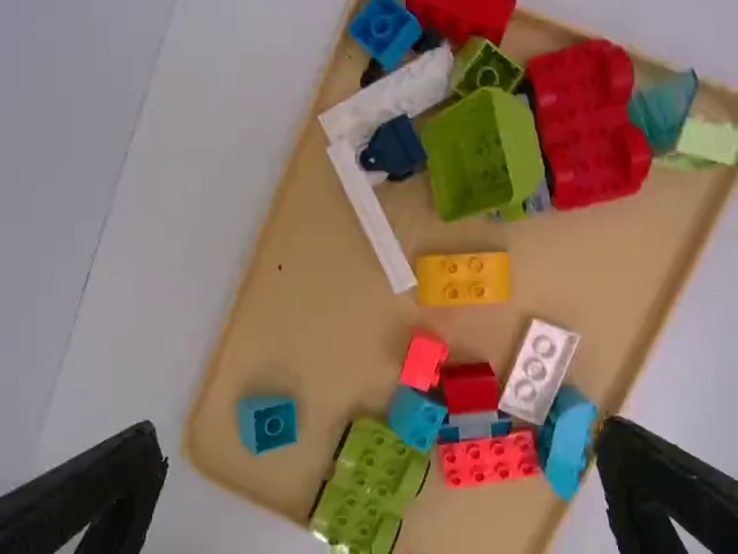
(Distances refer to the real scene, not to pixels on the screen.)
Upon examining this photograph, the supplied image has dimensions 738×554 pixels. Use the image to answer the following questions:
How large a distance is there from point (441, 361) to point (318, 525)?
0.475 ft

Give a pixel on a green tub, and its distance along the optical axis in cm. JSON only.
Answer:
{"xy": [483, 156], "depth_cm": 25.0}

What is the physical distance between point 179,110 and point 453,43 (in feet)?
0.65

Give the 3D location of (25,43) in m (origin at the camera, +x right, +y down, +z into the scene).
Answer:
(-0.263, -0.177, 0.333)

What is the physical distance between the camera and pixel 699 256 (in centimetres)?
28.6

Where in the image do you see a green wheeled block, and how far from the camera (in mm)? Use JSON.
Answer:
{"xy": [371, 483], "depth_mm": 302}

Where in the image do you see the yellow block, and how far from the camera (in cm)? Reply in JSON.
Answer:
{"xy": [461, 278], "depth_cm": 28.6}

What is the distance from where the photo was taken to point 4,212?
34.8 cm

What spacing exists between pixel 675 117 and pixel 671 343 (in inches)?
5.67

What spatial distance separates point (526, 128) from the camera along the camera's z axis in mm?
245

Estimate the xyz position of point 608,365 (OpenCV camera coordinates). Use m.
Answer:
(0.153, 0.056, 0.300)

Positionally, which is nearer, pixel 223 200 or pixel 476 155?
pixel 476 155

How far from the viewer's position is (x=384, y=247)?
10.59 inches

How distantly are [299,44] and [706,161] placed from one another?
0.27 metres

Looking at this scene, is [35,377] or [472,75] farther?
[35,377]

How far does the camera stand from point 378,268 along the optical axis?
0.31 m

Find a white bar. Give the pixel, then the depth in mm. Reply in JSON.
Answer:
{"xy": [371, 218], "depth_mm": 269}

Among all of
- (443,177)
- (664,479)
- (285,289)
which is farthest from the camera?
(285,289)

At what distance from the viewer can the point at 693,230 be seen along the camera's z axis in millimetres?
285

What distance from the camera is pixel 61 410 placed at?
1.173ft

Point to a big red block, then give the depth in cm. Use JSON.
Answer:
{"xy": [587, 121], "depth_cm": 26.2}

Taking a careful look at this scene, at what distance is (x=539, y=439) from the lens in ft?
0.98
